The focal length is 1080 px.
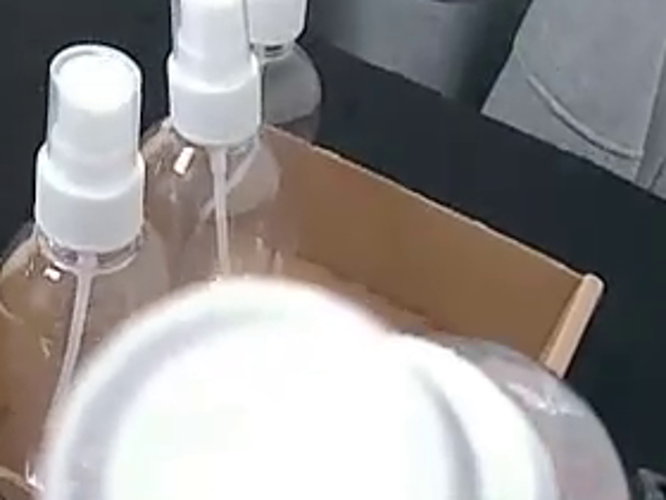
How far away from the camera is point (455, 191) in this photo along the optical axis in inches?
16.55

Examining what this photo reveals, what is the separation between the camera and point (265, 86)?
317mm

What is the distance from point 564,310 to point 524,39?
12.53 inches

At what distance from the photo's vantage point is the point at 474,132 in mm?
447

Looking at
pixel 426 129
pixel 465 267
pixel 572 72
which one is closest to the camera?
pixel 465 267

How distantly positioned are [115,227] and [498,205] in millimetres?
196

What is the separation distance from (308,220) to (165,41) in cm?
11.6

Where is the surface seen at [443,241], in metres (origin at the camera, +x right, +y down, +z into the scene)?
(0.036, -0.003, 0.355)

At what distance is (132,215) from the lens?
0.261 m

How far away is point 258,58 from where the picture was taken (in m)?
0.313

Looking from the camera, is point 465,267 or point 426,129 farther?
point 426,129

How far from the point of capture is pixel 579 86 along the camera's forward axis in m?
0.616

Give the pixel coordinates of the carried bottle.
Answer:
[291, 496]

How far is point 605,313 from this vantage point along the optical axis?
388mm

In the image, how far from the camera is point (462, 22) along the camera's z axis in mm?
645

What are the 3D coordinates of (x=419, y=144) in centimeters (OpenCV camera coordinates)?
(3.5, -4.3, 43.7)
